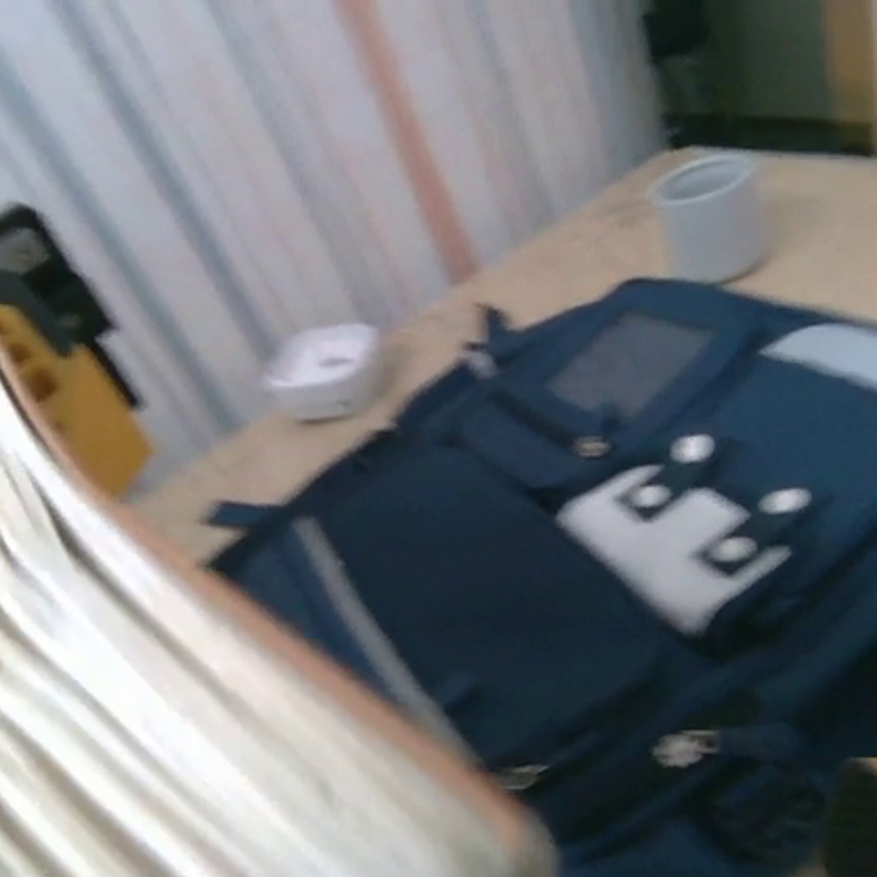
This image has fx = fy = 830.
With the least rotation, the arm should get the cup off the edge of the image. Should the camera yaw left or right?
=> Left.
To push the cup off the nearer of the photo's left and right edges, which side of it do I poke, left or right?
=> Left.
